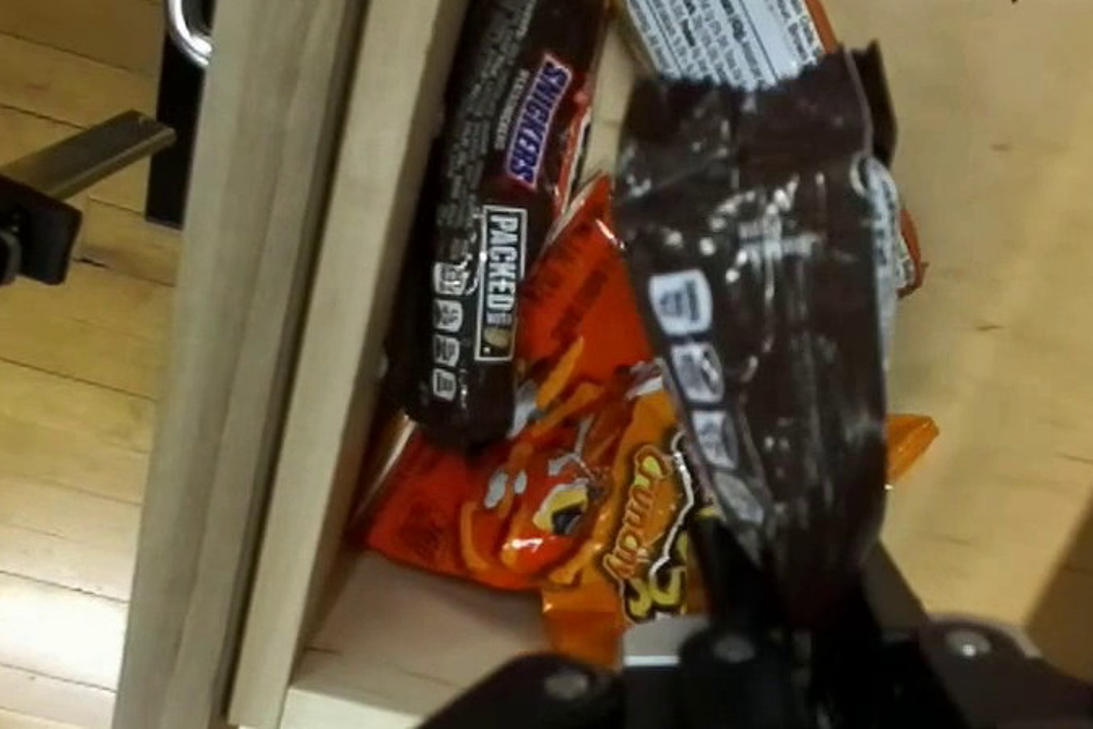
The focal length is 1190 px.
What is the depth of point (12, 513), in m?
1.227
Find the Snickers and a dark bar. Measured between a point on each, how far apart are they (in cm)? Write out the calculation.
Snickers: at (507, 207), depth ≈ 28.2 cm
Dark bar: at (768, 302), depth ≈ 12.6 cm
Gap in the image plane ≈ 5.8 cm
Depth gap = 28.2 − 12.6 = 15.6 cm
Total distance = √(gap in the image plane² + depth gap²) = √(5.8² + 15.6²) = 16.6 cm
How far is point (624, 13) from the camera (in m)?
0.280
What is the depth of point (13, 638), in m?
1.294
